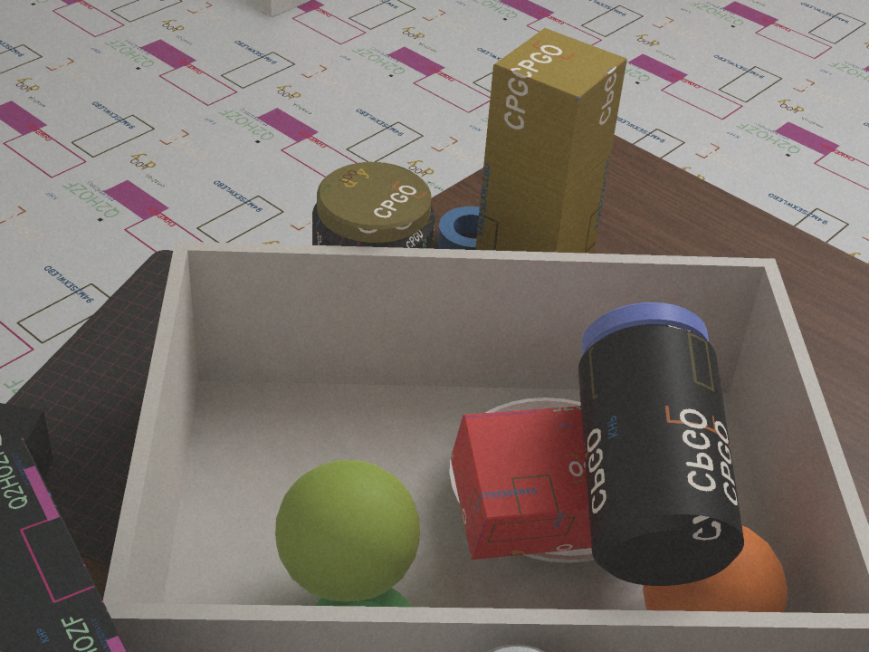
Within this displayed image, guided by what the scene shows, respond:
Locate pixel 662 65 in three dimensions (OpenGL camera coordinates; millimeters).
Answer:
(442, 506, -2574)

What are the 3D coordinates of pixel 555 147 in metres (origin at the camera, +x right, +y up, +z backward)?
(0.084, 0.124, -0.918)

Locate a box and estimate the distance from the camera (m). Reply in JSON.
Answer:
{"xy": [549, 145], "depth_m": 0.921}

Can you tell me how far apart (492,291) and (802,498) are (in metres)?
0.242

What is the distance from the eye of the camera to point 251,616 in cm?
64.9

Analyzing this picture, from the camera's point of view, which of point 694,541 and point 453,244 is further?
point 453,244

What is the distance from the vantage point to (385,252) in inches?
34.36

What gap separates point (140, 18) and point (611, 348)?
6.820 feet

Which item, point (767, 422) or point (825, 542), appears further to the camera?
point (767, 422)

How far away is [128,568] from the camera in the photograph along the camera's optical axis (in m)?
0.667

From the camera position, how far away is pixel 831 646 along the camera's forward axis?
2.210 feet

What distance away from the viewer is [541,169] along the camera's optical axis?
0.936m

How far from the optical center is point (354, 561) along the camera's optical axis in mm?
728

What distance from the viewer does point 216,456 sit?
2.905 feet

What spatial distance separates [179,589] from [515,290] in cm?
29.2

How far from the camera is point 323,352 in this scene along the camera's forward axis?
925mm

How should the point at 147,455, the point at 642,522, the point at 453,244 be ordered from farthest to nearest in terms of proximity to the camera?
the point at 453,244 → the point at 147,455 → the point at 642,522

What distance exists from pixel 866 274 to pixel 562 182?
0.308 m
